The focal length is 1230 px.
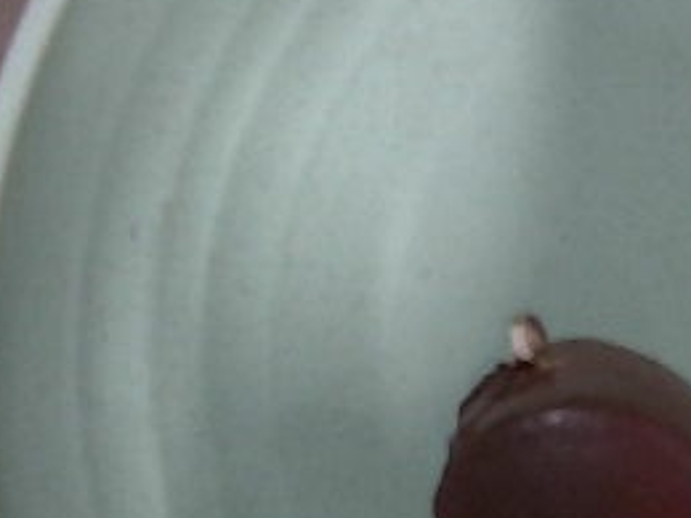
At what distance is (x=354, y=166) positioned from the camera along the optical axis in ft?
0.507

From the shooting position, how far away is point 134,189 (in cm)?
14.8

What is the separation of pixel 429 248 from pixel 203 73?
0.115 ft

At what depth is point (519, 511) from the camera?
0.422 feet

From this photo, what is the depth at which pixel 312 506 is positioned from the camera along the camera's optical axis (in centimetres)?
16.1

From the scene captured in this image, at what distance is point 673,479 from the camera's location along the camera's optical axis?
0.125 meters

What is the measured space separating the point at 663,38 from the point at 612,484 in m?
0.057

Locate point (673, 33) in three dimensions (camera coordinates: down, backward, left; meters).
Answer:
(-0.028, -0.149, -0.041)

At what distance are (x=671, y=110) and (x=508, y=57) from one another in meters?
0.022

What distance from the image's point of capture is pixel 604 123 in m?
0.151

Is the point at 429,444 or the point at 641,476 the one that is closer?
the point at 641,476

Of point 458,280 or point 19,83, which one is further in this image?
point 458,280

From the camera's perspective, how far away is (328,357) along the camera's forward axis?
159mm

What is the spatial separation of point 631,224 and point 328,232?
1.51 inches

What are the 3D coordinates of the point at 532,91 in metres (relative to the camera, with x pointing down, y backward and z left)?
(-0.021, -0.151, -0.023)

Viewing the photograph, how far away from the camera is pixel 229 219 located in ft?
0.505

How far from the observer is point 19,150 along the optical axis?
137 millimetres

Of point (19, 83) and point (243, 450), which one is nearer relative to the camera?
point (19, 83)

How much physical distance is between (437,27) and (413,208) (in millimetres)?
23

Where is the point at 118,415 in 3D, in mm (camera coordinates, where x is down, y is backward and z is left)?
(19, -153, 27)

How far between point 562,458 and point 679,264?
0.128 feet
